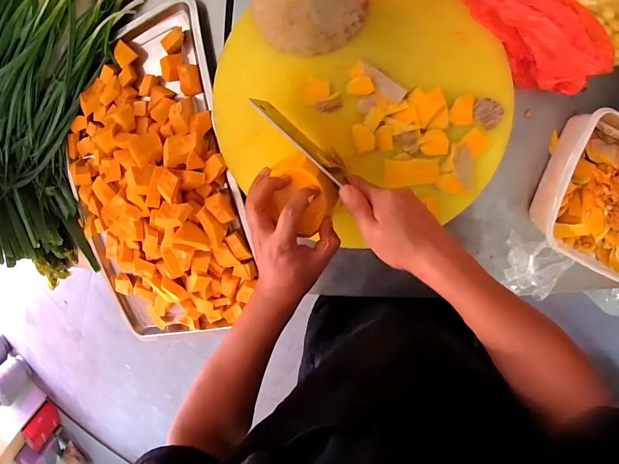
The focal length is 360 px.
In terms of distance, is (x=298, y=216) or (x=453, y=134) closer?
(x=298, y=216)

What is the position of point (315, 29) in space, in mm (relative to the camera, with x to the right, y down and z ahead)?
(-3, -231, 366)

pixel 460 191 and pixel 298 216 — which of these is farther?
pixel 460 191

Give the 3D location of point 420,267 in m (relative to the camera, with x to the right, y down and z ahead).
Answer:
(0.108, 0.036, 0.340)

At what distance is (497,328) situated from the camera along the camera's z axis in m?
0.294

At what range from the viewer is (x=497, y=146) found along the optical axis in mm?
424

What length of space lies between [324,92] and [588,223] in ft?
1.313

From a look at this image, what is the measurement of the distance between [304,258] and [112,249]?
0.469 m

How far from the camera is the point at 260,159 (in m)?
0.486

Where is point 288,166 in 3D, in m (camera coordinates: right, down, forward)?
(-0.025, -0.074, 0.402)

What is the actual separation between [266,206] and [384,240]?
13.0 cm

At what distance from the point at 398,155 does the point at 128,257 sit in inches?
19.74

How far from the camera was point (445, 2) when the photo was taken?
37.5 centimetres

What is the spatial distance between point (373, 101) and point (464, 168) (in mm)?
152

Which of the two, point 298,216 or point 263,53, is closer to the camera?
point 298,216

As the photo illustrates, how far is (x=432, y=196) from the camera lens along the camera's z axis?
473 mm

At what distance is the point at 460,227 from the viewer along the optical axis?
0.523 m

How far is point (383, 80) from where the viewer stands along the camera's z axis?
420 millimetres

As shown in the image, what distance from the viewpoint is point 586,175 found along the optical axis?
0.370 m

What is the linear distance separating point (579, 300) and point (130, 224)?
5.339ft

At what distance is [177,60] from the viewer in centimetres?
50.3
